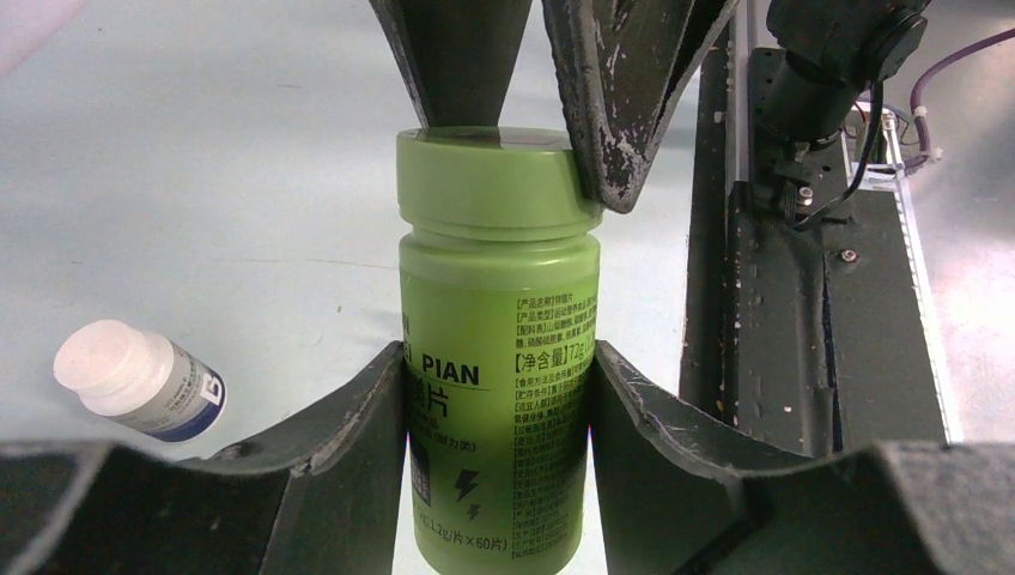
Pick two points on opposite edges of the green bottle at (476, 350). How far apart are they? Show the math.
True size ≈ 4.4 cm
Opposite edges: (406, 350), (593, 350)
Size in the image = 593 - 406 = 187 px
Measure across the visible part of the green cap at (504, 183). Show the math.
True size ≈ 3.9 cm
Opposite edges: (397, 183), (578, 183)
Size in the image = 578 - 397 = 181 px
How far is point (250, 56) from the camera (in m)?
0.534
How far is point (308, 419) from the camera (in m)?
0.089
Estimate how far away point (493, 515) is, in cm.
12.2
